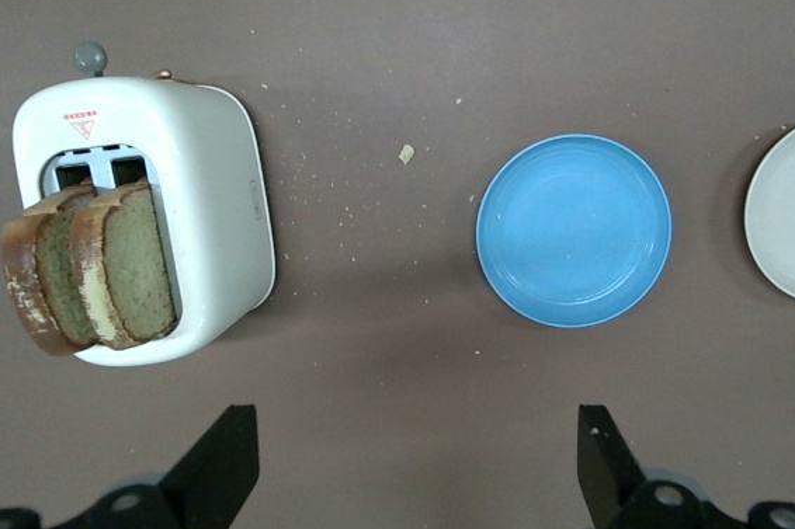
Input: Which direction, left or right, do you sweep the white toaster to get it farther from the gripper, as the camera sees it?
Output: left
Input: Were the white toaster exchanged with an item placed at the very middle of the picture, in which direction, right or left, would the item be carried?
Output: left
